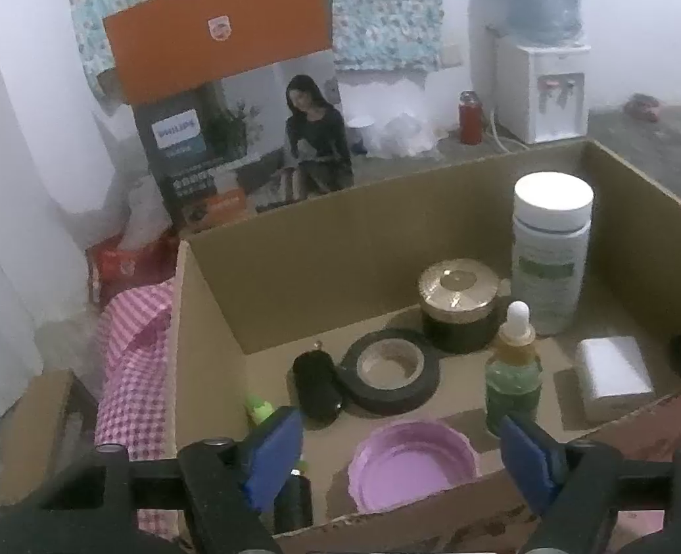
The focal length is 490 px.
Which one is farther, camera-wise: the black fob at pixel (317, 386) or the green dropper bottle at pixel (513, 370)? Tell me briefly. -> The black fob sits farther back.
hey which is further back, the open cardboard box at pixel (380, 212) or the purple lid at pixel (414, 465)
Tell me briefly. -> The open cardboard box, by depth.
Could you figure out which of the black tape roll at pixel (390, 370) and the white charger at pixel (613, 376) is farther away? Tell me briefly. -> The black tape roll lies farther out.
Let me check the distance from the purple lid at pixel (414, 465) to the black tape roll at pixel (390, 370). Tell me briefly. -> roughly 7.6cm
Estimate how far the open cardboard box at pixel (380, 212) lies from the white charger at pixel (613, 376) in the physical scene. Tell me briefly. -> About 17.8cm.
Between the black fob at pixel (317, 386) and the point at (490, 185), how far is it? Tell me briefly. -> Close to 17.7cm.
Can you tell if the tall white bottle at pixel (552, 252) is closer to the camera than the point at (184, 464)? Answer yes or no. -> no
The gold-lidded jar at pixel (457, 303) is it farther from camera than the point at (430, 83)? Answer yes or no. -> no
